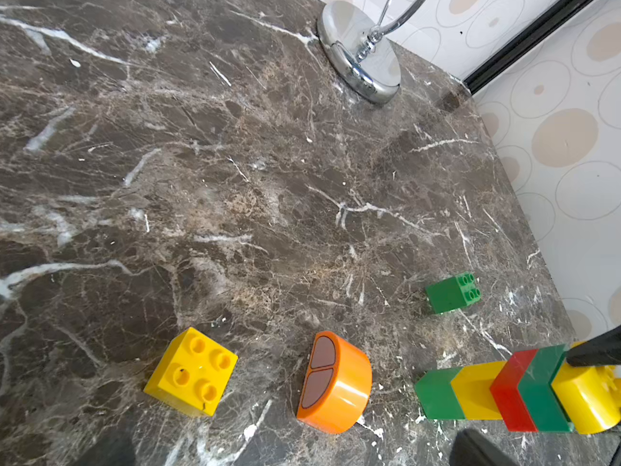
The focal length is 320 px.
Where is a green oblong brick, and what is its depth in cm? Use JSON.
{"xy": [548, 414], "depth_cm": 21.1}
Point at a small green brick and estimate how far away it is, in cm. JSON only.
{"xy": [455, 292], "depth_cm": 34.1}
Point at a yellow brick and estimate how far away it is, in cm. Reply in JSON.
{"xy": [471, 384], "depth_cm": 26.2}
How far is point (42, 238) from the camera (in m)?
0.18
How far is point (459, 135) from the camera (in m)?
0.58
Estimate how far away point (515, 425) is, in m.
0.23
